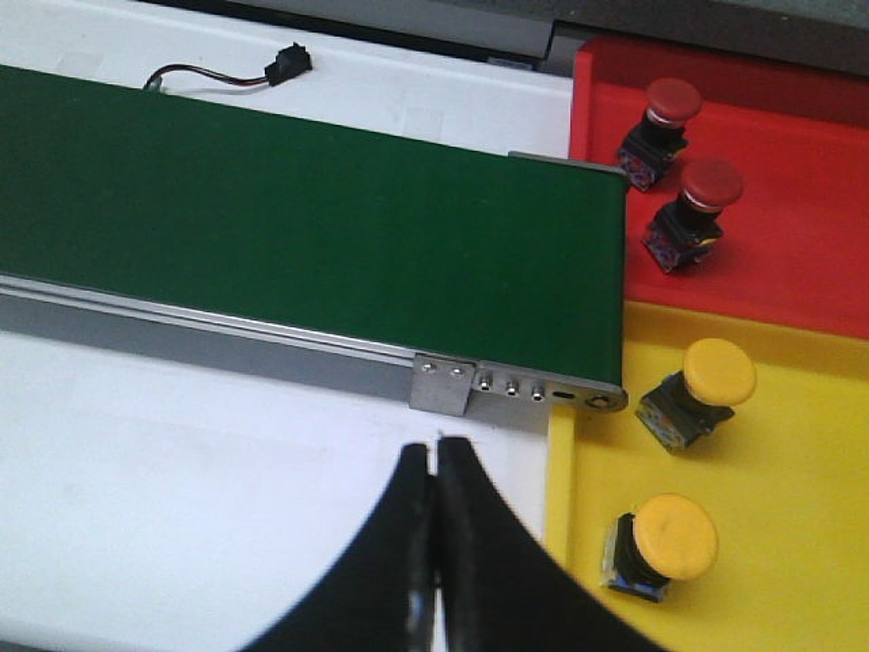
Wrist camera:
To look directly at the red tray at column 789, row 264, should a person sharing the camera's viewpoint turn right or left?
right
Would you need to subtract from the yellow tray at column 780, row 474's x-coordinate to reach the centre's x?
yes
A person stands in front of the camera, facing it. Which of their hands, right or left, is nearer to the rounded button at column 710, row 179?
left
